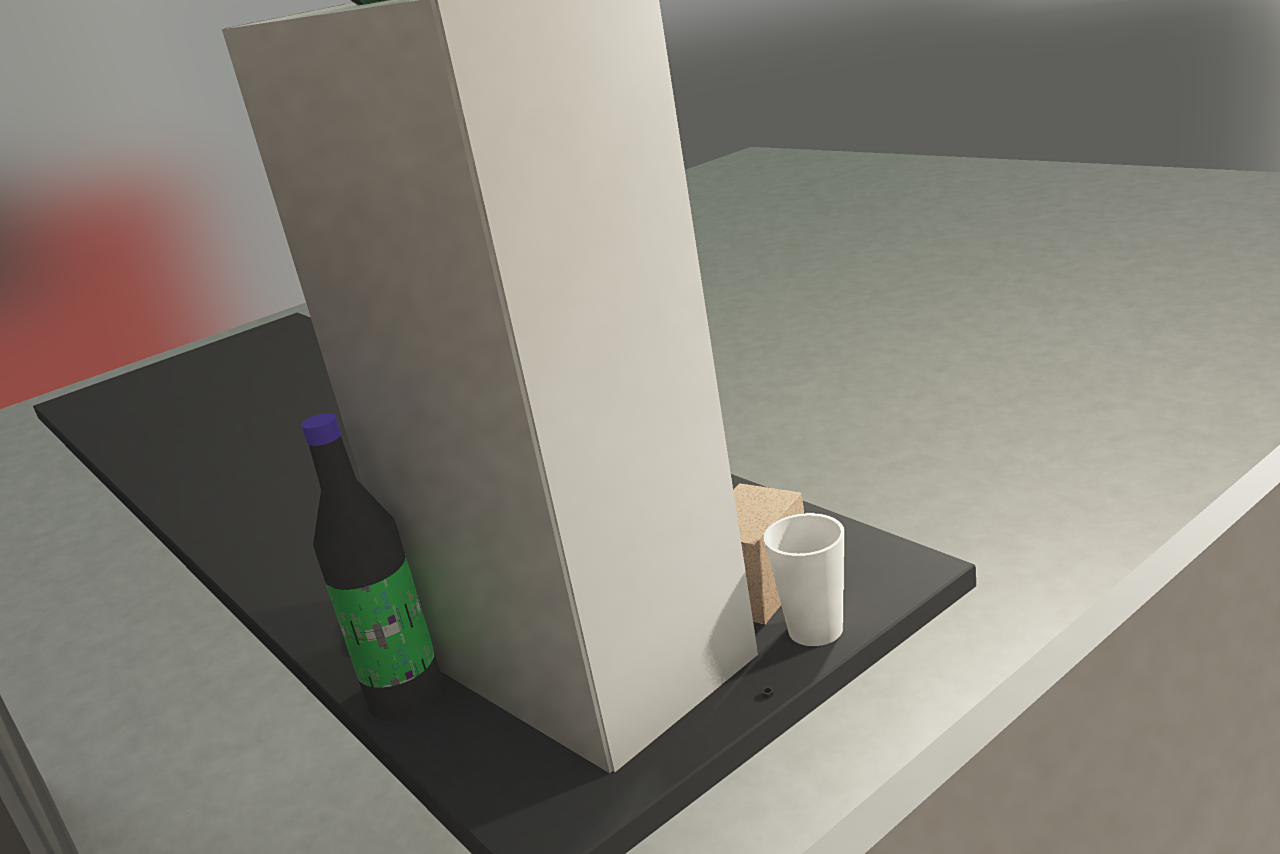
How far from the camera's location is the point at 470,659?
3.428ft

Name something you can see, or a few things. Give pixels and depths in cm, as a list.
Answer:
- bottle (370,585): 98.8 cm

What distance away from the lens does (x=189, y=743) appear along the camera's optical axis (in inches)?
92.67

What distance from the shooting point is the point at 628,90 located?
2.628ft

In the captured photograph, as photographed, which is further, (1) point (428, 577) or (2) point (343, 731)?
(2) point (343, 731)

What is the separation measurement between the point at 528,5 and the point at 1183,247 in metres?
3.973

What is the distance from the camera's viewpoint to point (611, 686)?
2.987 ft

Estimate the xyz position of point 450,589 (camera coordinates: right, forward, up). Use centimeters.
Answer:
(-17.5, 101.2, -15.0)

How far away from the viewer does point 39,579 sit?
3.187 m

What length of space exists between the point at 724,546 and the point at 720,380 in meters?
2.715

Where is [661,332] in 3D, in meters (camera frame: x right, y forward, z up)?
(0.017, 0.873, 0.075)

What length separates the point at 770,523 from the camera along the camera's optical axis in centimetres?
108.0

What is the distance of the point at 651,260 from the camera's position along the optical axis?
0.850 metres

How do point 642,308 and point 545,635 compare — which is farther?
point 545,635

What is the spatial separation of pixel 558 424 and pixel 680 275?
162mm

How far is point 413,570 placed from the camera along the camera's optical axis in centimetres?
105.5

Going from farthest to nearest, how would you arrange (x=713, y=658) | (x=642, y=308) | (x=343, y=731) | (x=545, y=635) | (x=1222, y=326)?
(x=1222, y=326)
(x=343, y=731)
(x=713, y=658)
(x=545, y=635)
(x=642, y=308)

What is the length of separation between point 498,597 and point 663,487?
17.6 cm
